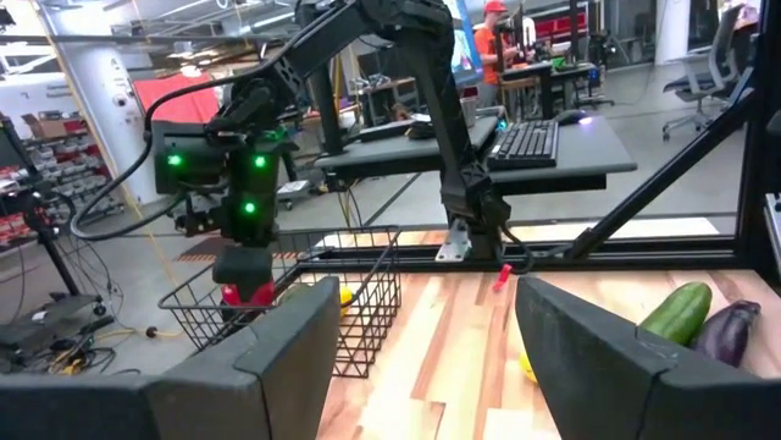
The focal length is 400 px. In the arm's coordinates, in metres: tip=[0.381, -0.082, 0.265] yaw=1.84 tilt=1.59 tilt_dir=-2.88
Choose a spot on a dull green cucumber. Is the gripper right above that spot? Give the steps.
Dull green cucumber: pixel (674, 322)
Where the gripper would land: below the image
Gap right in the image ≈ 0.258 m
Gap up in the image ≈ 0.264 m
Image right, in the arm's axes = (cos(yaw), sin(yaw)) = (cos(1.84), sin(1.84)) = (-0.266, 0.964)
Image up, in the arm's axes = (-sin(yaw), cos(yaw)) = (-0.964, -0.266)
Move = gap right × image right + gap up × image up = 0.258 × (-0.266, 0.964) + 0.264 × (-0.964, -0.266) = (-0.323, 0.178) m
Goal = tip + move = (0.381, -0.082) + (-0.323, 0.178) = (0.058, 0.096) m
Distance to move = √((-0.323)² + 0.178²) = 0.369 m
Lined up (within 0.02 m)? 0.369 ≥ 0.02, so no
